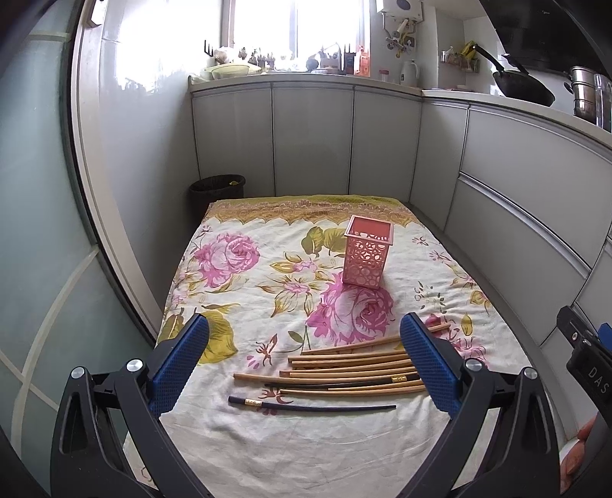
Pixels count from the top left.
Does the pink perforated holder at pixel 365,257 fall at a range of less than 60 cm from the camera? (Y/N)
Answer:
Y
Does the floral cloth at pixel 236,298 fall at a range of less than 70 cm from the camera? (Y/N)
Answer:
Y
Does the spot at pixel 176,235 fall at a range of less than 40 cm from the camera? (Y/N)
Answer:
N
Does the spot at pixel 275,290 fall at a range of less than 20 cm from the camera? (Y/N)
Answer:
N
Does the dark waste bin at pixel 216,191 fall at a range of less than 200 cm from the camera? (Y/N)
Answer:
Y
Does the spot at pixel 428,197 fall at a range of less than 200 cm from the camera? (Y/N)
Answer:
Y
